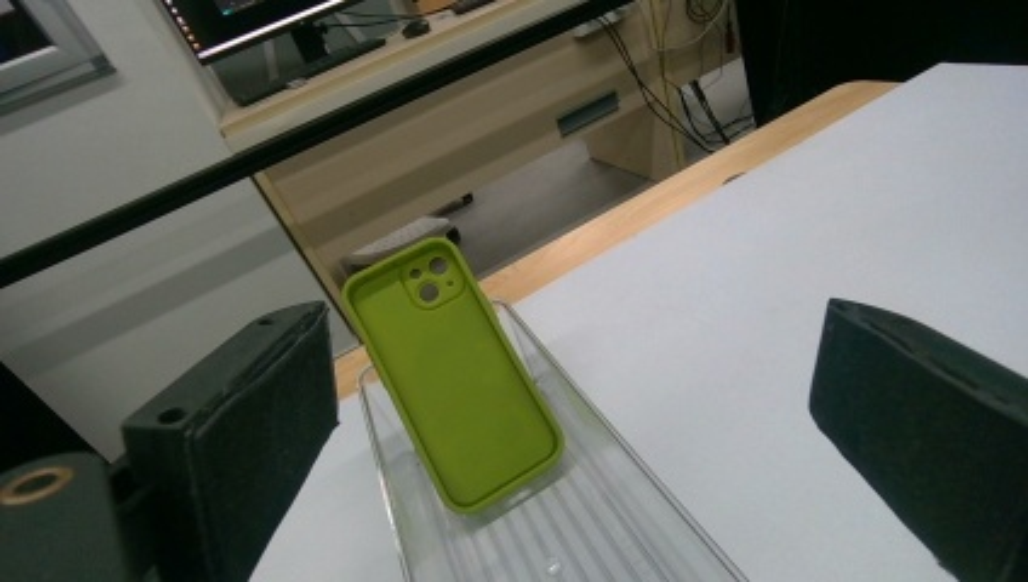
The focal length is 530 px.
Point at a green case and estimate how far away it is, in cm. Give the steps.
Pixel: (481, 423)
Edges: (393, 255), (513, 488)
Span in pixels = √((513 - 393)² + (488 - 255)²) = 262 px
Actual span ≈ 15.4 cm
Depth = focal length · actual span / span in pixels = 530 · 15.4 / 262 = 31.2 cm
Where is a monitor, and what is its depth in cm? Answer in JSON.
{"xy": [229, 32], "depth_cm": 147.7}
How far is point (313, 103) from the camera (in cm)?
123.2
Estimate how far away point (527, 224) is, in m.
1.996
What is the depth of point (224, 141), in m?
1.191
